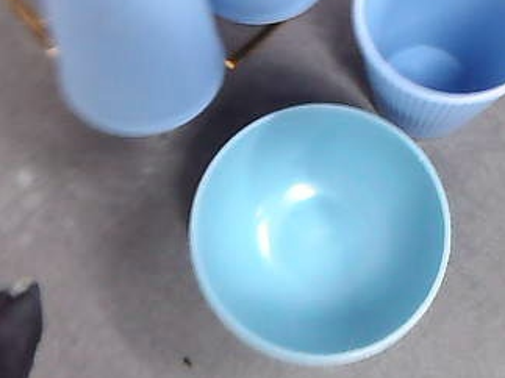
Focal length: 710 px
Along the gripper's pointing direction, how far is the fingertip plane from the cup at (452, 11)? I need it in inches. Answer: approximately 10.3in
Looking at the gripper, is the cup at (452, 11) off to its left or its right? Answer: right
